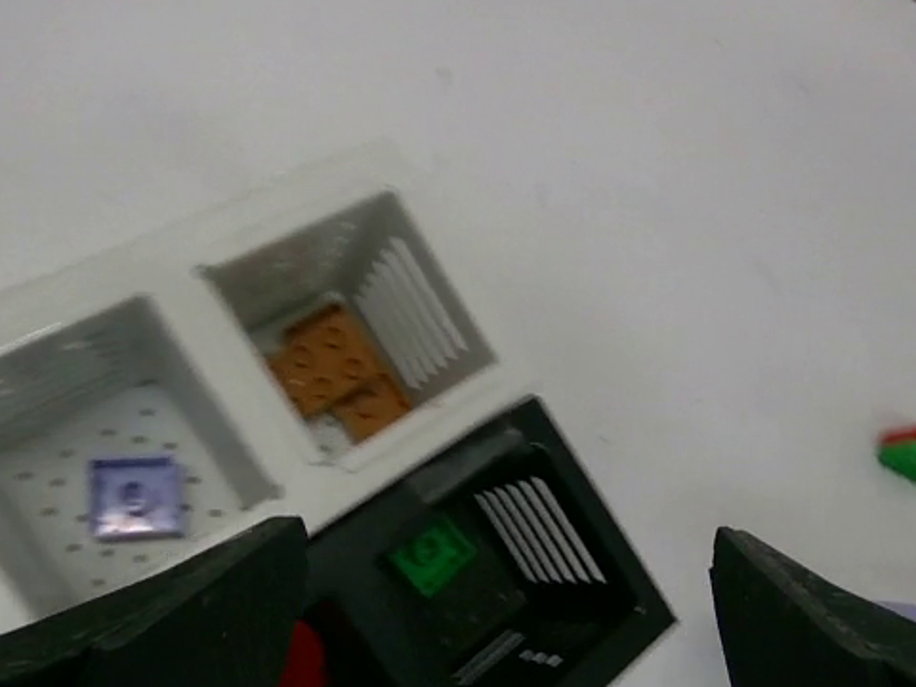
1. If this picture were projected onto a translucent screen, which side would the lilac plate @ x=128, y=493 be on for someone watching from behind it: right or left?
right
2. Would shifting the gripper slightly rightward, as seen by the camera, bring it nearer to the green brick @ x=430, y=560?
no
